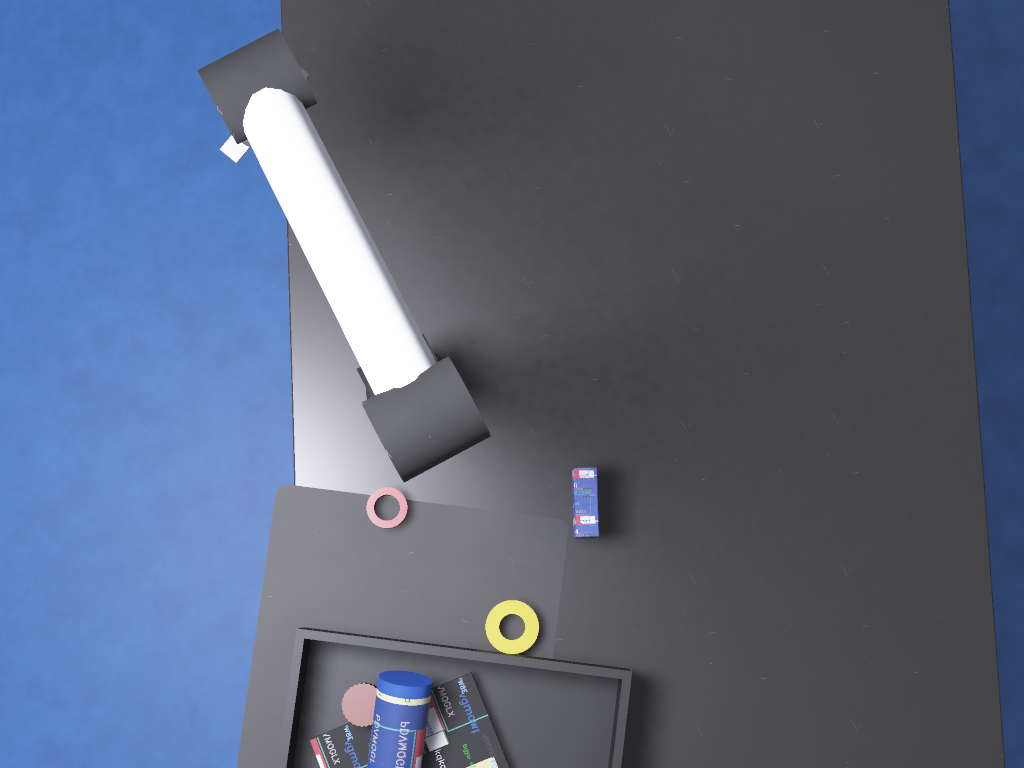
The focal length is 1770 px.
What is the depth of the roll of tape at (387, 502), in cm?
215.9
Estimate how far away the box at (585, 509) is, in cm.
210.3
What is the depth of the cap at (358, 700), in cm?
215.9
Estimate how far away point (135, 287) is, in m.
3.082
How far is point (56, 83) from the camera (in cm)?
312.5
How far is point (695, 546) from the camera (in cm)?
218.5
